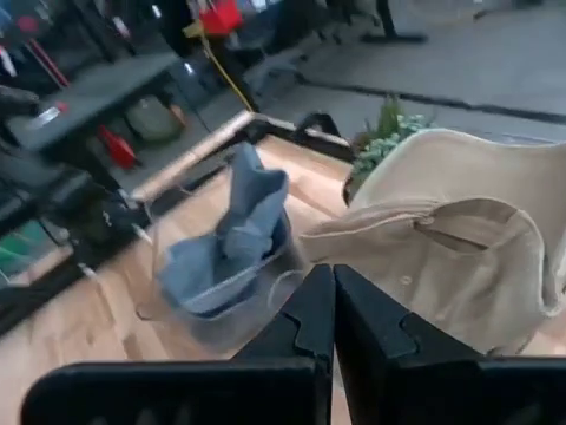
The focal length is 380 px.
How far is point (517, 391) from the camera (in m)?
0.04
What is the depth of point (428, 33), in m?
3.07
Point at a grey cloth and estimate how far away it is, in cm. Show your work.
Pixel: (214, 257)
Edges: (185, 308), (278, 170)
Apparent size = √((278 - 185)² + (308 - 170)²) = 166 px
True size ≈ 16.9 cm
Depth = focal length × true size / apparent size = 380 × 16.9 / 166 = 38.7 cm
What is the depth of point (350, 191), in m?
0.43
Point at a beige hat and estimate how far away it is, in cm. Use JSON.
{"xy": [456, 229], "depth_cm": 31.1}
